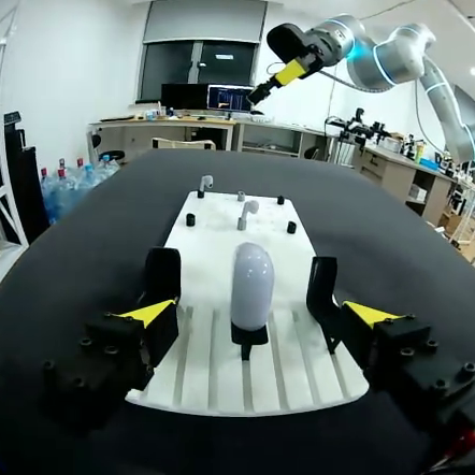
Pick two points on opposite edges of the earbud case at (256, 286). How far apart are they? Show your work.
Real size ≈ 2.2 cm
Edges: (232, 285), (272, 288)
Size in the image = √((272 − 232)² + (288 − 285)²) = 40 px
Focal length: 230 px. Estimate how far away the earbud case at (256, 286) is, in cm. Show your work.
Depth = focal length × real size / size in the image = 230 × 2.2 / 40 = 12.7 cm
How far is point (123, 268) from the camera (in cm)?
18.6
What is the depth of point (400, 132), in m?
2.580
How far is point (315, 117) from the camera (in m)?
2.576
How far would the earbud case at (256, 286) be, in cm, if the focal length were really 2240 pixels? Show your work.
Depth = focal length × real size / size in the image = 2240 × 2.2 / 40 = 123.2 cm
